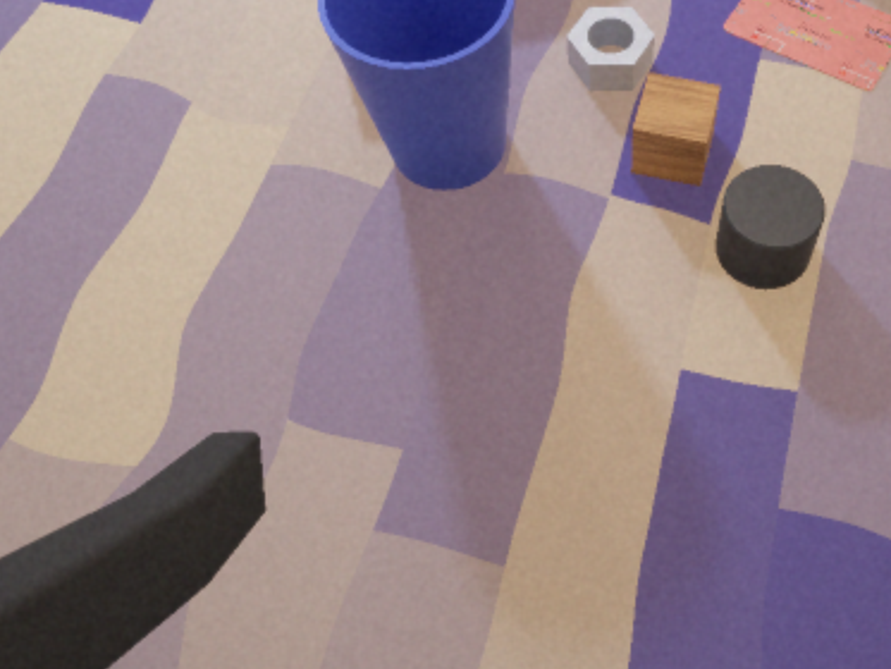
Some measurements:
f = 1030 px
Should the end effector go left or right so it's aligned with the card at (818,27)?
right
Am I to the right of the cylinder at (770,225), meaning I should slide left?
No.
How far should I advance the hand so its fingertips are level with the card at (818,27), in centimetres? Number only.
41.0
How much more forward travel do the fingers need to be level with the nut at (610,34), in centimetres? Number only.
40.0
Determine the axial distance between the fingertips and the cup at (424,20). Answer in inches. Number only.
13.6
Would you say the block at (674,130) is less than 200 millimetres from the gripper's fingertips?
No.
